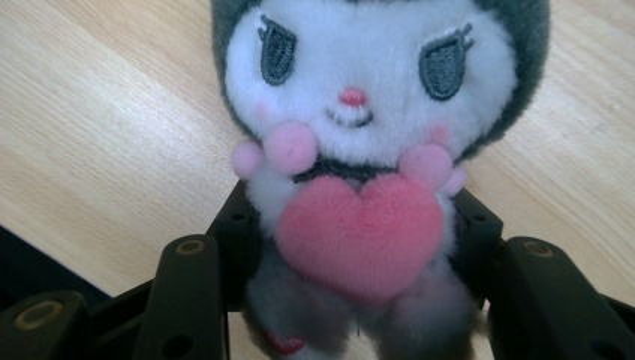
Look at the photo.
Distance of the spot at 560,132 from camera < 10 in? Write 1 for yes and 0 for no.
1
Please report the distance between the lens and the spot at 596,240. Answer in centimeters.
roughly 13.5 cm
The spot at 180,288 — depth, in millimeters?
roughly 58 mm
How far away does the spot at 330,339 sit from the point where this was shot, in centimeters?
roughly 7.1 cm
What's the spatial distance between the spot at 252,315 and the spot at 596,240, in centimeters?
roughly 14.5 cm
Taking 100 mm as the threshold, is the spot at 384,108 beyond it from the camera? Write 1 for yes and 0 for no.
0
